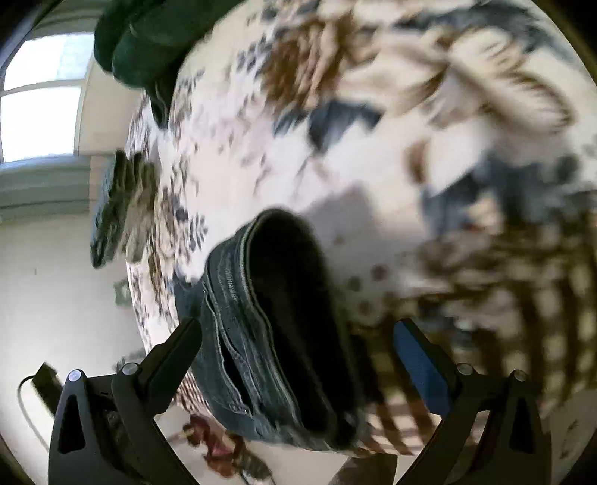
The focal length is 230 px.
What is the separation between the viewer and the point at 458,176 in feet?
0.396

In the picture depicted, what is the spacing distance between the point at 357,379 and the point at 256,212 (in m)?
0.216

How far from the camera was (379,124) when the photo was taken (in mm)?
158

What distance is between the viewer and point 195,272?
1.333 ft

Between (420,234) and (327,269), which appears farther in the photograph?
(327,269)

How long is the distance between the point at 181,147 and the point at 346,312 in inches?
19.67

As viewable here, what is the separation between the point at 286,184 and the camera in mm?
233

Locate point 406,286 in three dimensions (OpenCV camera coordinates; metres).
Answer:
(0.084, 0.028, 0.154)

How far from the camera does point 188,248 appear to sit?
0.420m

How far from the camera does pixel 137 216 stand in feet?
1.992

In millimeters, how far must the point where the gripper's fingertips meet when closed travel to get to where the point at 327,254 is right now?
84

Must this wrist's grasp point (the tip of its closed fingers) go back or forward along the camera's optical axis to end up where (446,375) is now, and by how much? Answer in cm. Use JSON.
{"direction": "back", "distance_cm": 7.1}

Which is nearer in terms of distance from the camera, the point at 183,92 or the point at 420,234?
the point at 420,234

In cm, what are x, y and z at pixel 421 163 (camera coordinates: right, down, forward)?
(9.2, -6.2, 13.9)

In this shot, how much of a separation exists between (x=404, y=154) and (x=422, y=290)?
10.3 centimetres

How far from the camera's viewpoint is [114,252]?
61.5cm

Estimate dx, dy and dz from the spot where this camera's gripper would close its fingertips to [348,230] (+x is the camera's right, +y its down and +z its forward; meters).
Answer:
(0.044, -0.052, 0.058)

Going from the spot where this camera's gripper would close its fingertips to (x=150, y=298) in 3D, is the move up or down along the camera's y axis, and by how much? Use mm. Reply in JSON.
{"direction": "down", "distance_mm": 156}

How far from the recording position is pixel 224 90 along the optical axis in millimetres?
316

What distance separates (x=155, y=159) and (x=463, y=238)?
0.815 metres

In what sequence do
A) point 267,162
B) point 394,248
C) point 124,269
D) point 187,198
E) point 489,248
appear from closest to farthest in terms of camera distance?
point 489,248 → point 394,248 → point 267,162 → point 187,198 → point 124,269

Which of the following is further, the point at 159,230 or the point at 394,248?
the point at 159,230

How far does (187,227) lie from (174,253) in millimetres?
108

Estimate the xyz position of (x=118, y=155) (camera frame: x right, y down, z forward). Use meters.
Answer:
(-0.581, -0.307, 0.527)

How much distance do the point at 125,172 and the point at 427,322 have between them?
2.668ft

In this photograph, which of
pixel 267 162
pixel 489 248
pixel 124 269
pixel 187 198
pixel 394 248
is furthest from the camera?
pixel 124 269

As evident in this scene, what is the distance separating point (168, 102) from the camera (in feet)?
1.724
